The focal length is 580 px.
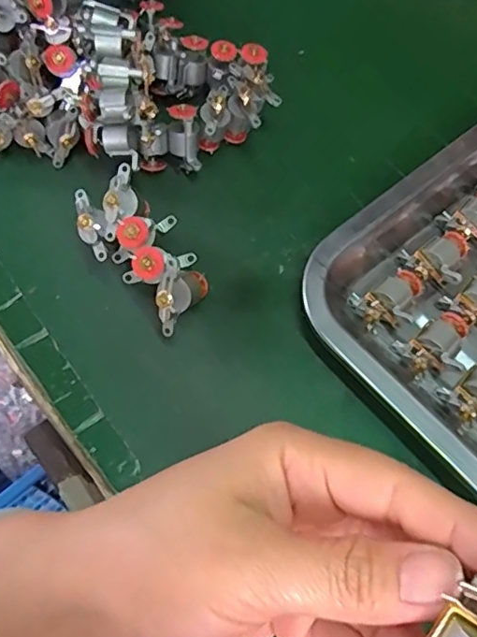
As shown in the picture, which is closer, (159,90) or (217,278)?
(217,278)

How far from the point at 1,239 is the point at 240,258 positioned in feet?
0.400

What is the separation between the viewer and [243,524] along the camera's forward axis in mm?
158

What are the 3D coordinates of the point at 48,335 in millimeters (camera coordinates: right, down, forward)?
(-87, 7, 270)

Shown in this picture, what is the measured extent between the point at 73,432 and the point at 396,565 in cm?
14.8

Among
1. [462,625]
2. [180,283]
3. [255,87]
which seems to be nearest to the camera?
[462,625]

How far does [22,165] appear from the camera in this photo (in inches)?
12.45

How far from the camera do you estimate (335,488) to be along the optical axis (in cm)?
16.6

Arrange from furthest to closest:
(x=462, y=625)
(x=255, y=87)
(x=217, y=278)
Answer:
(x=255, y=87) → (x=217, y=278) → (x=462, y=625)

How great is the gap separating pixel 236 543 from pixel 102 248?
15.9 centimetres

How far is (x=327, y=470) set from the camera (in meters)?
0.167

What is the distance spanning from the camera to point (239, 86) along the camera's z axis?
306 millimetres

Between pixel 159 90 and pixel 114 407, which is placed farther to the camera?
pixel 159 90

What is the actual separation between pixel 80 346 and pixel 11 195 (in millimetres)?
101

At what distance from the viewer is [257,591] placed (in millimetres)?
151

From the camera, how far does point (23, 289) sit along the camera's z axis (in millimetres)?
280

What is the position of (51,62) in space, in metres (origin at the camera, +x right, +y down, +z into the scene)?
(-0.098, -0.136, 0.301)

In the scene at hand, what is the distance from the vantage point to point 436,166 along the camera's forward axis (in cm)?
30.4

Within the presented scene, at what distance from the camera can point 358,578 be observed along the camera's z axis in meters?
0.150

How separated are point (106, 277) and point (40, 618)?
14.9cm

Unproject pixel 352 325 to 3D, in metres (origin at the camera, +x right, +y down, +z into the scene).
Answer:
(0.055, 0.003, 0.279)

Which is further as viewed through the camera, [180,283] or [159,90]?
[159,90]

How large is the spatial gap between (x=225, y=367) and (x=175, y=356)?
0.077ft
